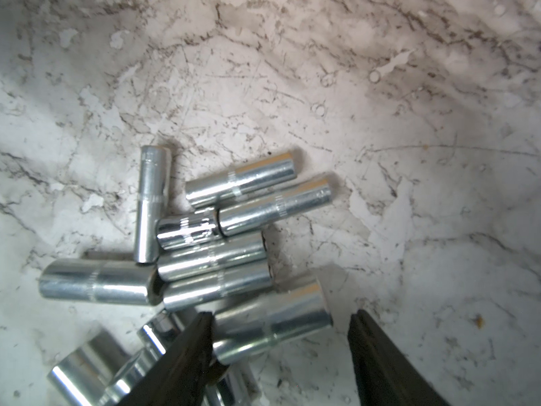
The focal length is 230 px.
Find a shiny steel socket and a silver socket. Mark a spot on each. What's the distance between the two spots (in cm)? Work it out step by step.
Shiny steel socket: at (120, 282), depth: about 9.3 cm
Silver socket: at (221, 186), depth: about 9.9 cm
Gap in the image plane: about 5.4 cm
Depth gap = 9.9 - 9.3 = 0.6 cm
Distance = sqrt(gap in the image plane^2 + depth gap^2) = sqrt(5.4^2 + 0.6^2) = 5.4 cm
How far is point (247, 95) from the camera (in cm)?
10.5
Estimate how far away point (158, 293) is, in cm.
9.7
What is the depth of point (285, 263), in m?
0.105
